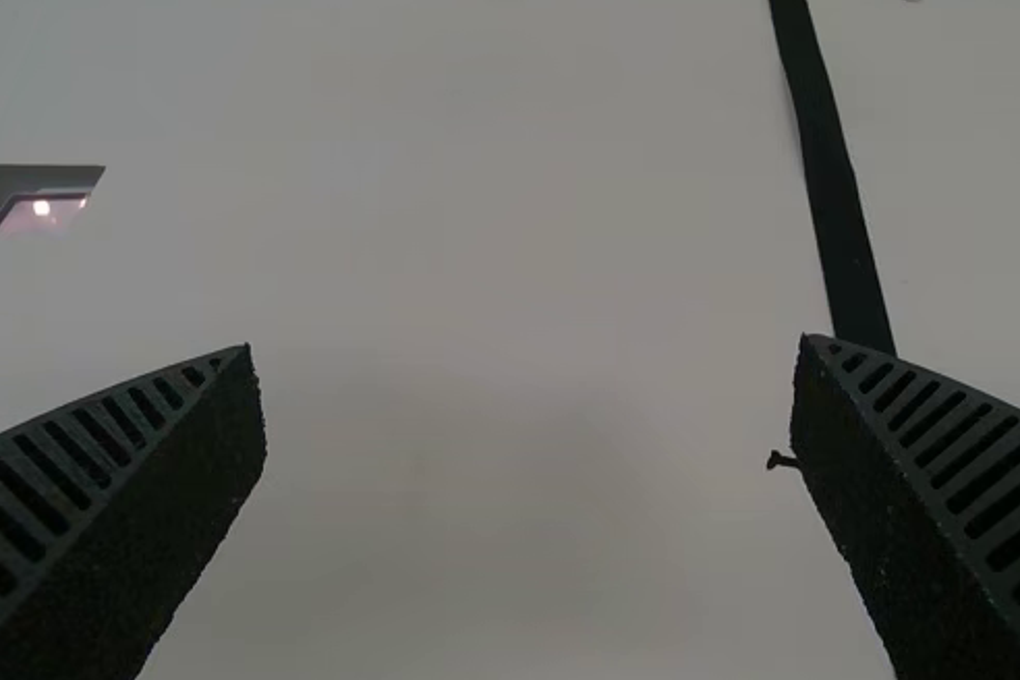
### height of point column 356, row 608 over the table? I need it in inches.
0.0

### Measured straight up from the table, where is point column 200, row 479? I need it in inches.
7.1

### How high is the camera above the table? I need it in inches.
10.6

